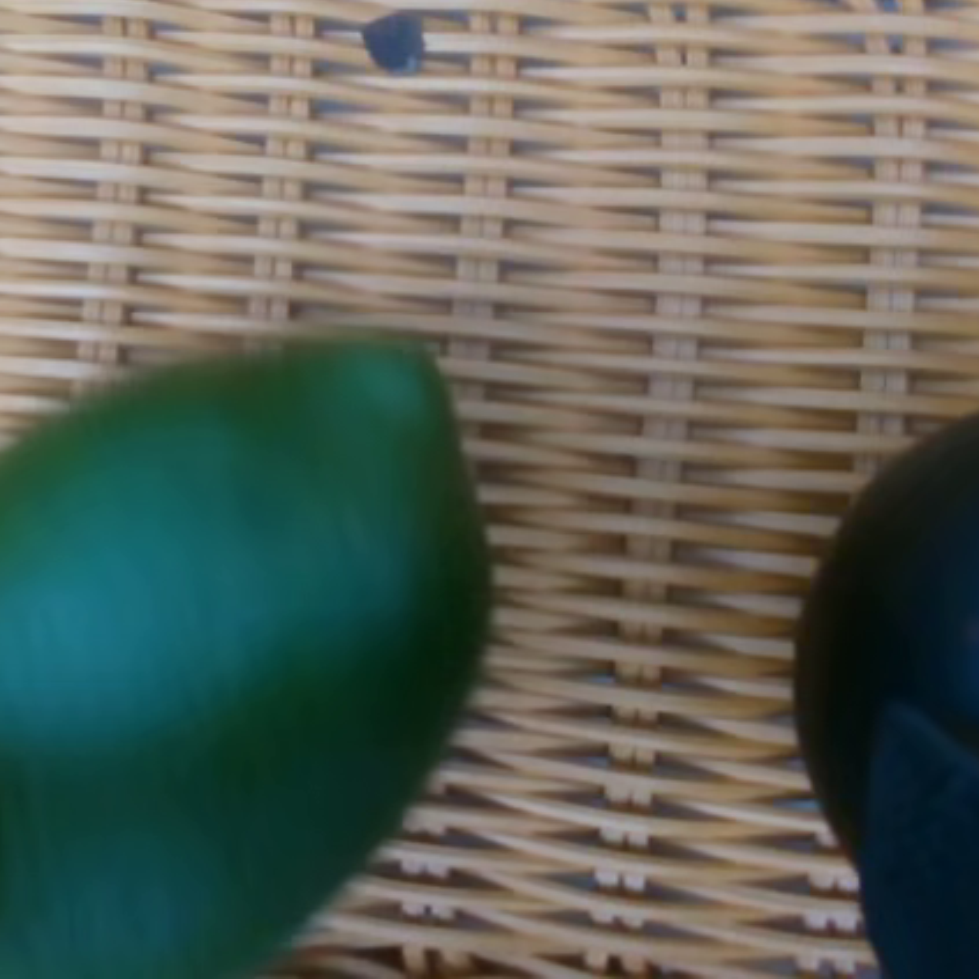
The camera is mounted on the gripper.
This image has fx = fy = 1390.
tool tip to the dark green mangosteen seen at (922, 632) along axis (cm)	1.5
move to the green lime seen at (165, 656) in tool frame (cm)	left 1.6, up 0.8, forward 0.9
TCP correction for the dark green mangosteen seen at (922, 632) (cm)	right 5.4, up 0.7
